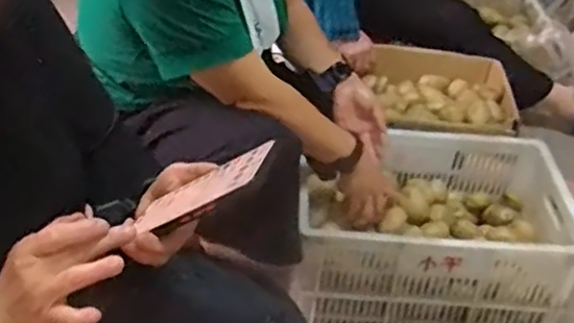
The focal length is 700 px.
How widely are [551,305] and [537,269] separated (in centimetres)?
8.7

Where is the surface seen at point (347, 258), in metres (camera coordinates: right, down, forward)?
(0.097, 0.159, 1.158)

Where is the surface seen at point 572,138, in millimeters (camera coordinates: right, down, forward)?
(763, -65, 1924)

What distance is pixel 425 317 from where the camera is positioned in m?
1.258

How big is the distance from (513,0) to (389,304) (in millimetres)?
1373

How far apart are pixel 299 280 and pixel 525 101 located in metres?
1.040

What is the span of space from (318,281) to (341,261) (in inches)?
2.29

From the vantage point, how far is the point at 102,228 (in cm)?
55.7

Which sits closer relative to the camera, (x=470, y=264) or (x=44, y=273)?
(x=44, y=273)

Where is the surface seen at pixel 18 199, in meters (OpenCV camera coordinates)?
(-0.279, 0.040, 0.711)

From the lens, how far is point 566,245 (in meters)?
1.171

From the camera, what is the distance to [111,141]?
1.203 metres

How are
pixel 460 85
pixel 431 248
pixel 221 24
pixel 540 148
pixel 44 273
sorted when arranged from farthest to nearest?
pixel 460 85 > pixel 540 148 > pixel 431 248 > pixel 221 24 > pixel 44 273

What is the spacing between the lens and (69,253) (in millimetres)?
554

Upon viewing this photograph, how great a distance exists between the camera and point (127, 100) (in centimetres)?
119.1

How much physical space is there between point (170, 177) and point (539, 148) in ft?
3.059

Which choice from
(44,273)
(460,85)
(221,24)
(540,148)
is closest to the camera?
(44,273)

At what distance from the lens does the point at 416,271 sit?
1.191 metres

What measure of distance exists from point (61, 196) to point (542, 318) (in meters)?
0.881

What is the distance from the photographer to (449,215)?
52.50 inches

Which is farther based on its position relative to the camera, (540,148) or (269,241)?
(540,148)

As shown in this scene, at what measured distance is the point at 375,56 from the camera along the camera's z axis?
181.9 centimetres

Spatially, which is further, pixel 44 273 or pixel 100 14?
pixel 100 14
